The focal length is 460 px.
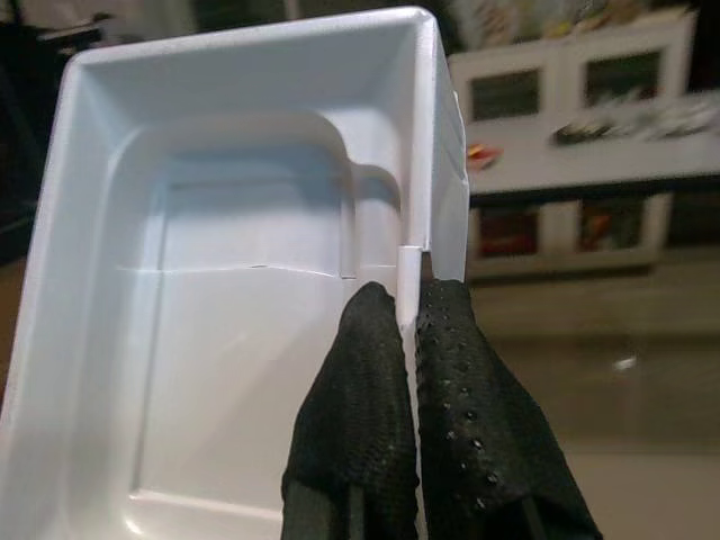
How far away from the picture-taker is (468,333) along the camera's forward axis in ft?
0.235

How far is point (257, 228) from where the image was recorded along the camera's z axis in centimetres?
13.3

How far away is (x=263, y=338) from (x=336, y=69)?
0.237ft

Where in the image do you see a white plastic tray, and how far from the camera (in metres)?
(235,281), 0.132 metres

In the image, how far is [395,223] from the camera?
0.111 metres

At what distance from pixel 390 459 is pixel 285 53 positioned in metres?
0.097

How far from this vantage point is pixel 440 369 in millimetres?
64

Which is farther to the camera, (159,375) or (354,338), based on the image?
(159,375)

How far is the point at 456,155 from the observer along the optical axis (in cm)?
11.4

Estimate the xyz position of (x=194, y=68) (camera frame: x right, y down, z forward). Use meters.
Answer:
(-0.043, -0.052, 0.116)

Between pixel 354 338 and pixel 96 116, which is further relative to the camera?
pixel 96 116

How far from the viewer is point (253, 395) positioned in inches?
4.78

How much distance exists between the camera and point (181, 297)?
135mm

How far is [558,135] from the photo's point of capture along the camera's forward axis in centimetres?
81.0

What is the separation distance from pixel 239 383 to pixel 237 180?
0.059 metres

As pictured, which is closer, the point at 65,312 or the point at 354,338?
the point at 354,338

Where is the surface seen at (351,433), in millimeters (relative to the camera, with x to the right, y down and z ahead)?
(-1, 21, 58)

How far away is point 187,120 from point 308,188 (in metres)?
0.039
